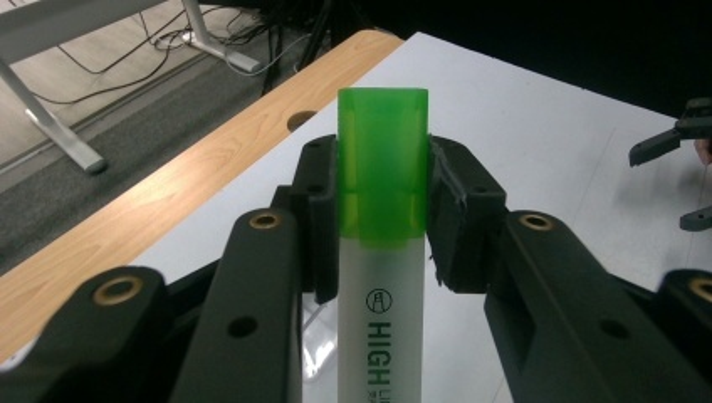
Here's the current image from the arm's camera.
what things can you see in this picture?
a gripper holding a highlighter, a table with a white sheet on it, some cables and metal legs on the floor side, and part of another dark gripper or clamp at the right.
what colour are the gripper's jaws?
black or dark grey
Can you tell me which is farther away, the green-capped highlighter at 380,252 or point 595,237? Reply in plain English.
Point 595,237 is the farther one.
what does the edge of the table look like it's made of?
light wood
